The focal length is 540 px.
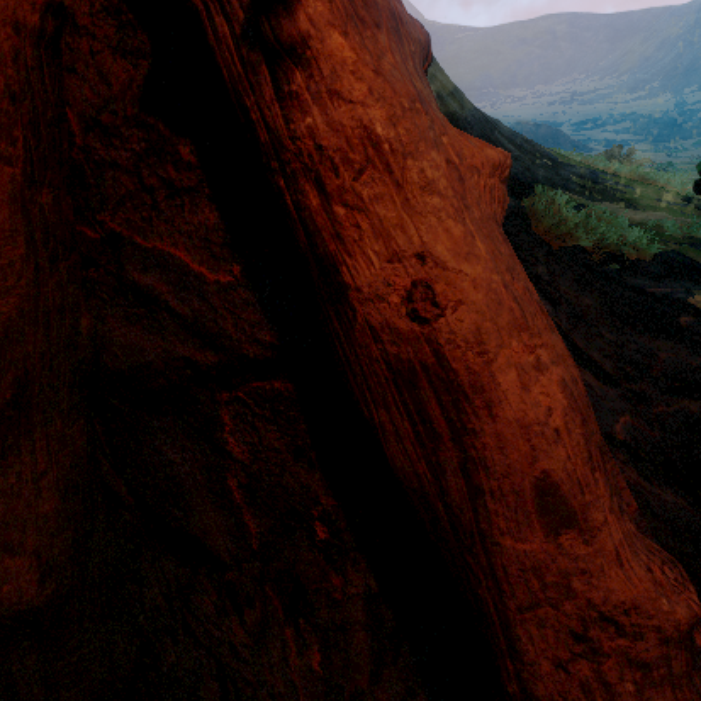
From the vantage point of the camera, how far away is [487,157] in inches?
39.3

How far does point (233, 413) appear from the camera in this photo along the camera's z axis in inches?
59.0

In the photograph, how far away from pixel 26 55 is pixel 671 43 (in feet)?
316

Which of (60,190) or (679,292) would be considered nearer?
(60,190)

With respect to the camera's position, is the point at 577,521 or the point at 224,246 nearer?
the point at 577,521

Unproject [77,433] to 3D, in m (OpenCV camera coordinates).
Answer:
(-0.82, 0.25, 1.66)

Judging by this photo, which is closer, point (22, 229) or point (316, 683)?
point (22, 229)

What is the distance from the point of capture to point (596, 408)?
205 centimetres

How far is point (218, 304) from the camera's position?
4.69 ft

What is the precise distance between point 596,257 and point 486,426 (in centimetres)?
247

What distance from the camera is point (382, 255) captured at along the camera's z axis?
94 centimetres

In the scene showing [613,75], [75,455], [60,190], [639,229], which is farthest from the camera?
[613,75]

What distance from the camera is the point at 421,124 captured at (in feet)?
3.00

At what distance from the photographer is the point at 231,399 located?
4.88 feet

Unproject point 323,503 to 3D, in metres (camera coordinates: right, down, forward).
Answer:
(-0.07, 0.41, 1.48)

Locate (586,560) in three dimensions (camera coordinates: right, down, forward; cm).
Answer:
(40, 35, 92)

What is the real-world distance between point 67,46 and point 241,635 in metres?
1.73

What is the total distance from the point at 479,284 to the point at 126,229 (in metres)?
1.03

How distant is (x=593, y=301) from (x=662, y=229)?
1.59 metres

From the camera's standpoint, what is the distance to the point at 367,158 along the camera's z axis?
2.91 ft

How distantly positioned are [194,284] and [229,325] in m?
0.15

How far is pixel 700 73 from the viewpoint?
6363cm

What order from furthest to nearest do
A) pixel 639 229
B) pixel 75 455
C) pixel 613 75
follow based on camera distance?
pixel 613 75
pixel 639 229
pixel 75 455
